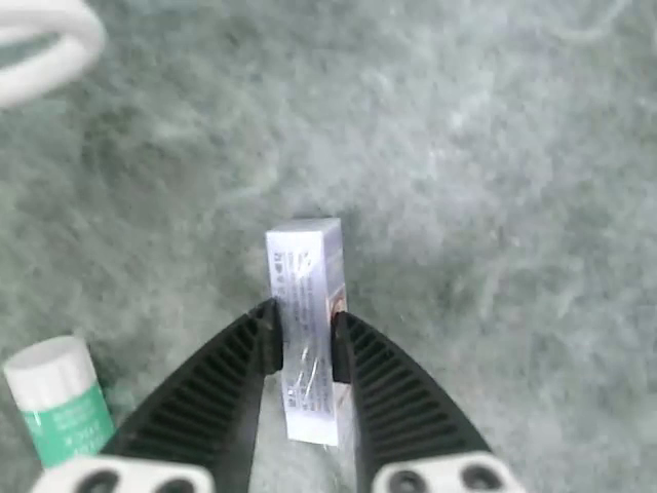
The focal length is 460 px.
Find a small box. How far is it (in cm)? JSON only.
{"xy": [302, 256], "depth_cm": 11.4}
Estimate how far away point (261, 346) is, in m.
0.11
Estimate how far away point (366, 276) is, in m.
0.13
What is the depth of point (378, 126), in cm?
12.5
